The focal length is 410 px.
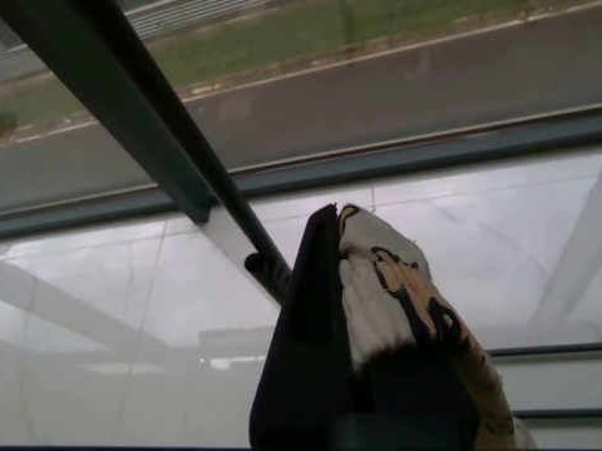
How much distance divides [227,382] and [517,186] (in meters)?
1.068

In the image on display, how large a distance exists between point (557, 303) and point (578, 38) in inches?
27.81

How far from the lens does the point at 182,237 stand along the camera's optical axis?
1.541 meters

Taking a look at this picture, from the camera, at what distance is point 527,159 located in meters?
1.288

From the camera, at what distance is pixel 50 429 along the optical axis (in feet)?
4.208

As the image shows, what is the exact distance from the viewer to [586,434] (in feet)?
2.962

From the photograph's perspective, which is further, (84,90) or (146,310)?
(146,310)

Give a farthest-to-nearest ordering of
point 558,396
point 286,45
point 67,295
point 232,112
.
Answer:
point 67,295, point 232,112, point 286,45, point 558,396

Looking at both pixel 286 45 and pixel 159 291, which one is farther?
pixel 159 291

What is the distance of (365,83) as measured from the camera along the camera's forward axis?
3.967 feet

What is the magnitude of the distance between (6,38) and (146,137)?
0.426 meters

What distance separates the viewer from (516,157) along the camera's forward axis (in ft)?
4.275

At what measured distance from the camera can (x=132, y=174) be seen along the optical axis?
62.23 inches

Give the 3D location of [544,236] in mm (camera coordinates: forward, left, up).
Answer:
(1153, -695, -31)

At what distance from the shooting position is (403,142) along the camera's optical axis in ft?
4.562

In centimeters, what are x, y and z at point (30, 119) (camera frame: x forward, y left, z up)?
(134.9, 90.2, 35.4)

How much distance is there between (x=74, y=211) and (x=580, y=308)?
1.833 m

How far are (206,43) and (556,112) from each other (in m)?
1.084

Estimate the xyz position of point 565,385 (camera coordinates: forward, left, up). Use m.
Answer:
(0.959, -0.629, -0.382)

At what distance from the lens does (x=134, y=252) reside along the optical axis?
1572mm

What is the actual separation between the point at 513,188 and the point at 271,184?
2.622 ft

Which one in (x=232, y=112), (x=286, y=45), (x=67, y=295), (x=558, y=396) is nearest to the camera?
(x=558, y=396)

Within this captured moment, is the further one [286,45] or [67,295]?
[67,295]
